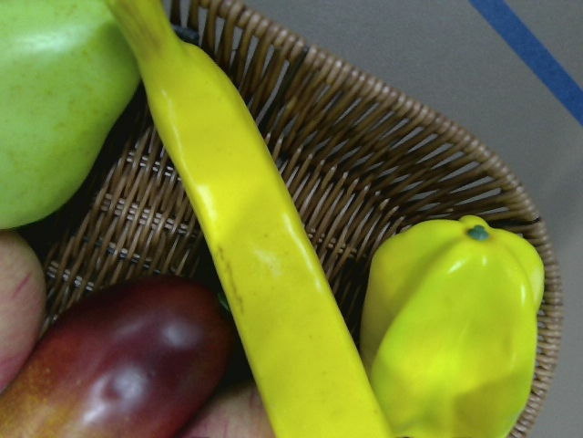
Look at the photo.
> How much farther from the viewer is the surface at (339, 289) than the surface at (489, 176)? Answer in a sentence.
I'd say 4.3 cm.
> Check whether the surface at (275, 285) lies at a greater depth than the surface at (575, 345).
No
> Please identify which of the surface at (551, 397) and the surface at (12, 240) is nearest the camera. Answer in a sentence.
The surface at (12, 240) is the nearer one.
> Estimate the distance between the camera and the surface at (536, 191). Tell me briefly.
Looks like 20.1 cm.
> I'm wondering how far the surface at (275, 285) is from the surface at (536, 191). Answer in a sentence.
That's roughly 14.4 cm.
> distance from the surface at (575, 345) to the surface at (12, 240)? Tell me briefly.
Around 27.4 cm.
